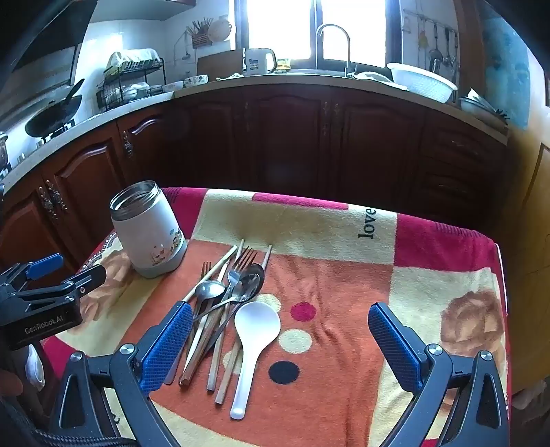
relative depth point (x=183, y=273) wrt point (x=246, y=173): -78.1 cm
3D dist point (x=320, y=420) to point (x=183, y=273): 27.8 cm
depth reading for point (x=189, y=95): 82.6 cm
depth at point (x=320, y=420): 15.9 cm
